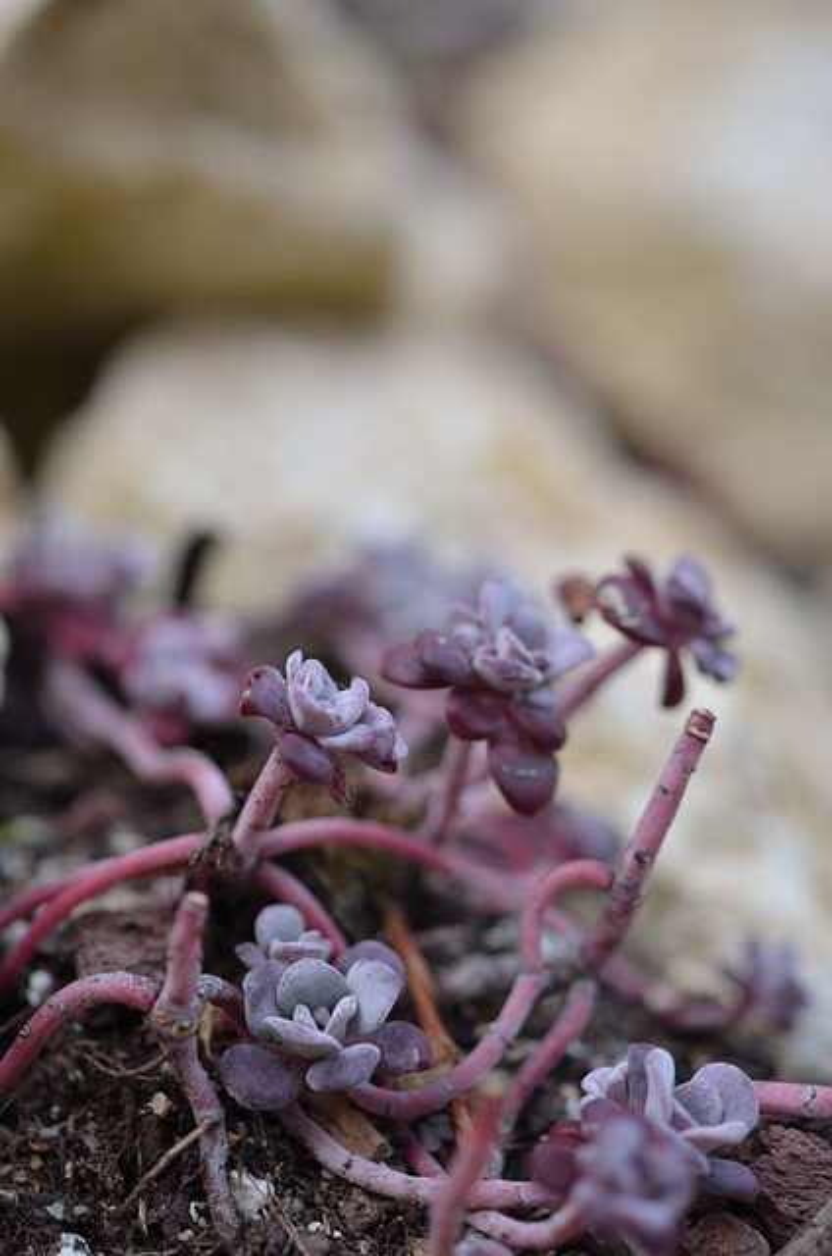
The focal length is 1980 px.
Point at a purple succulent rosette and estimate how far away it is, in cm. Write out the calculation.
Position in the image: (499, 685)
Opposite edges: (464, 607), (548, 801)
Size in pixels = √((548 - 464)² + (801 - 607)²) = 211 px
Physical size ≈ 2.4 cm
Distance = focal length · physical size / size in pixels = 1980 · 2.4 / 211 = 22.5 cm
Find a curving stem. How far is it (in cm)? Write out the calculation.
Position in the image: (648, 840)
Opposite edges: (591, 968), (705, 711)
Size in pixels = √((705 - 591)² + (968 - 711)²) = 281 px
Physical size ≈ 3.1 cm
Distance = focal length · physical size / size in pixels = 1980 · 3.1 / 281 = 21.8 cm
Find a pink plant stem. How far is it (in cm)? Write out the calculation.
Position in the image: (187, 1060)
Opposite edges: (179, 903), (226, 1241)
Size in pixels = √((226 - 179)² + (1241 - 903)²) = 341 px
Physical size ≈ 3.5 cm
Distance = focal length · physical size / size in pixels = 1980 · 3.5 / 341 = 20.3 cm
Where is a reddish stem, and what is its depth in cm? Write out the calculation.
Position in the image: (403, 1180)
Opposite edges: (277, 1113), (550, 1203)
Size in pixels = √((550 - 277)² + (1203 - 1113)²) = 287 px
Physical size ≈ 3.1 cm
Distance = focal length · physical size / size in pixels = 1980 · 3.1 / 287 = 21.4 cm
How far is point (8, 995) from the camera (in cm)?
23.5
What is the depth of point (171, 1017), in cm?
20.0
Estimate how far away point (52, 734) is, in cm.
29.2
